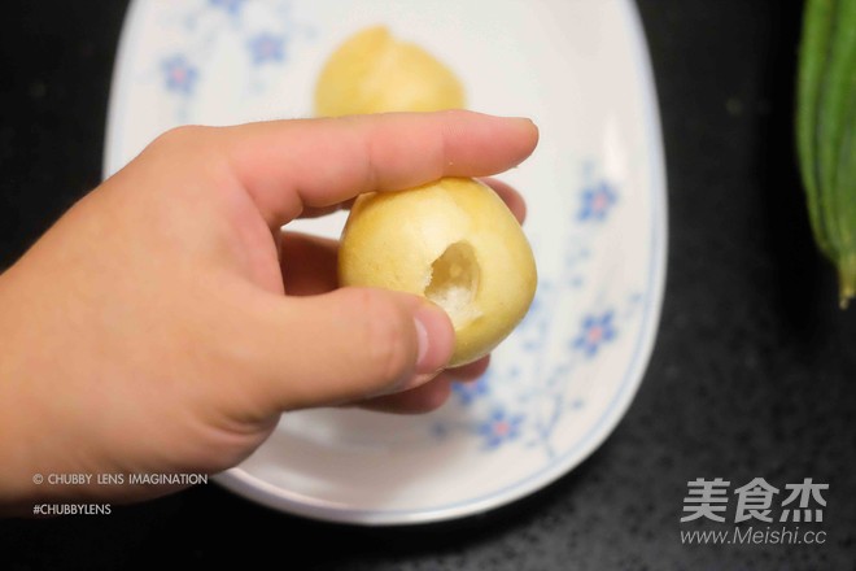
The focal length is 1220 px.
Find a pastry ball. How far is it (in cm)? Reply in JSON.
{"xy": [445, 256], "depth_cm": 28.6}
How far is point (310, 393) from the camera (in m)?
0.239
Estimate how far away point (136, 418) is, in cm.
23.9
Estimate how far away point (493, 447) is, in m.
0.348
